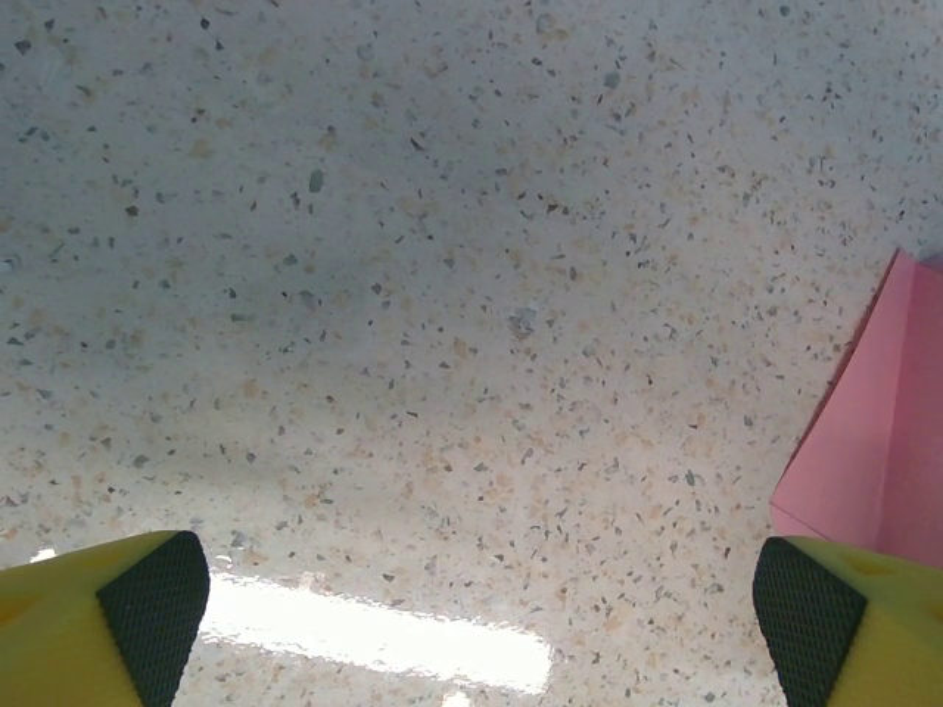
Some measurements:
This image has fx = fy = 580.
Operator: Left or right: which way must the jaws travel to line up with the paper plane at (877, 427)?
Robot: For the paper plane at (877, 427), it's right.
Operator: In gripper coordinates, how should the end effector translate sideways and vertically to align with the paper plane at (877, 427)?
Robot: It's 13.6 centimeters right and 3.8 centimeters down.
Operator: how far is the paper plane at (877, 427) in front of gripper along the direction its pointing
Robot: 9.6 centimeters.
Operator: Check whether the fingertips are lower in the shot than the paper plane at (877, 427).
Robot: Yes.
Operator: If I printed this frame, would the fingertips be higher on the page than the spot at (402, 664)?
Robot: Yes.
